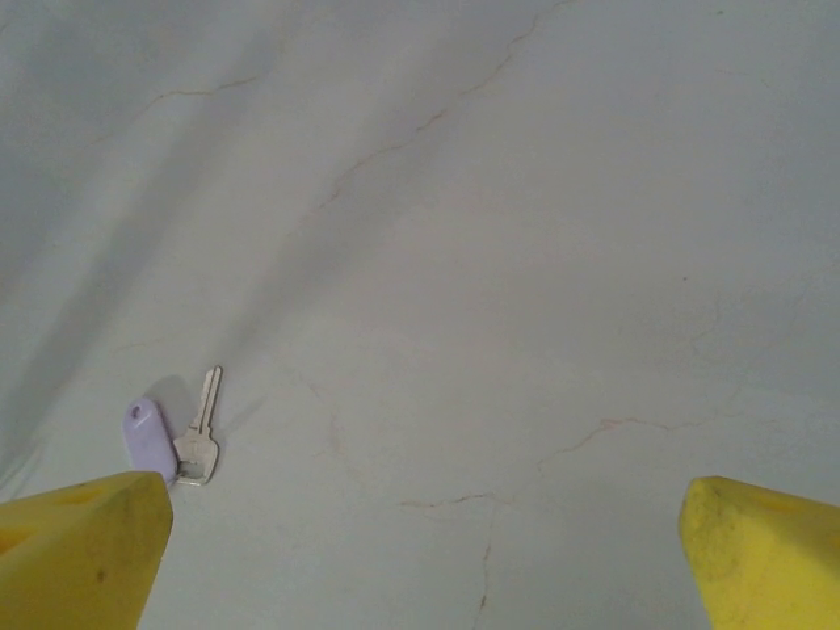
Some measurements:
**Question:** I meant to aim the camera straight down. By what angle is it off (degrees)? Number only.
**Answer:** 26

